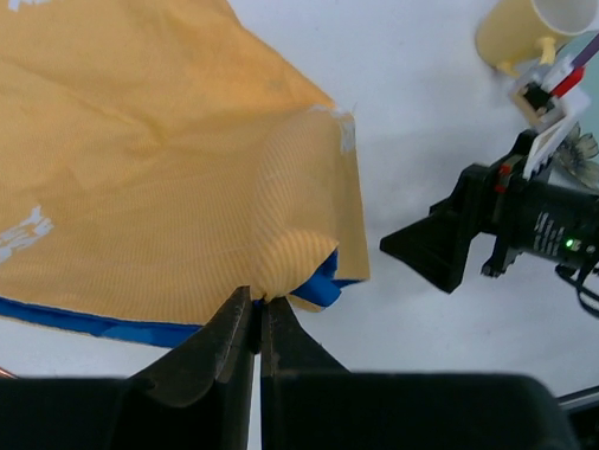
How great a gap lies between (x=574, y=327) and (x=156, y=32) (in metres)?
0.558

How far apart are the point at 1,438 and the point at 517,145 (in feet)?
1.410

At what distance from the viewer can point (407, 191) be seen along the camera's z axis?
0.512 m

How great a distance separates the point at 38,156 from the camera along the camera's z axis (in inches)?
15.25

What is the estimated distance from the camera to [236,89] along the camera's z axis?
15.82 inches

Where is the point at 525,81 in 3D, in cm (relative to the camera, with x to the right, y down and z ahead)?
(15.2, -9.7, 32.2)

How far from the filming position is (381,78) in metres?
0.518

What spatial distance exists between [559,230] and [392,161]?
0.692ft

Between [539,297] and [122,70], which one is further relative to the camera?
[539,297]

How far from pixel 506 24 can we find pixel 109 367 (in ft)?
1.726

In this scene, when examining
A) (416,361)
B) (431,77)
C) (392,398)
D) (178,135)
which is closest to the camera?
(392,398)

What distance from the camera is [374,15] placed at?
20.64 inches

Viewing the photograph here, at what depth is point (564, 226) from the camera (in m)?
0.328

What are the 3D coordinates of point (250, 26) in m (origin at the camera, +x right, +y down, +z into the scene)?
(-0.051, -0.206, 0.485)

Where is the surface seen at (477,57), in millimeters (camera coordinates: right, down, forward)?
(207, -195, 553)

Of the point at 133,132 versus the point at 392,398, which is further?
the point at 133,132

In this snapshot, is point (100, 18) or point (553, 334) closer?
point (100, 18)

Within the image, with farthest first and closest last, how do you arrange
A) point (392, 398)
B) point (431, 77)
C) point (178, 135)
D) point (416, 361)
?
point (431, 77), point (416, 361), point (178, 135), point (392, 398)

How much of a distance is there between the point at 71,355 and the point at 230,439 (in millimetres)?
416

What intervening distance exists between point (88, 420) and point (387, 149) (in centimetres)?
50.1

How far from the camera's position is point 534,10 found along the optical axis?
45.5 centimetres

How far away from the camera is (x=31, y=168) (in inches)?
15.15

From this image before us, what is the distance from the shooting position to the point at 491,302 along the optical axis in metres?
0.527
